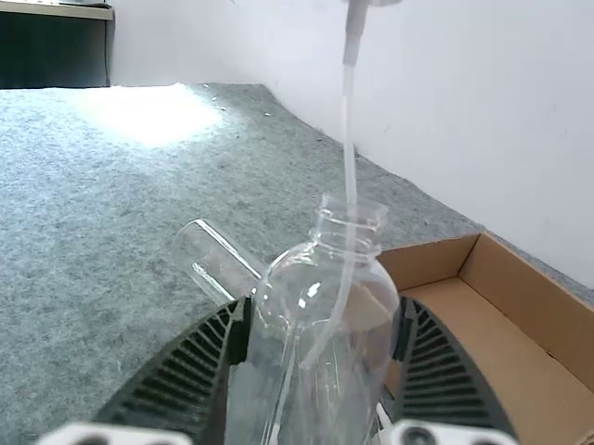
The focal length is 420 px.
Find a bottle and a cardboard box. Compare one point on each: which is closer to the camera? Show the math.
Bottle: pixel (288, 400), depth ~ 12.2 cm
Cardboard box: pixel (526, 333), depth ~ 34.5 cm
Depths: 12.2 < 34.5
Answer: bottle
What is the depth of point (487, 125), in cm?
47.9
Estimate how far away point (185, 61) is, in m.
0.93
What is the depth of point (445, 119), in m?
0.51
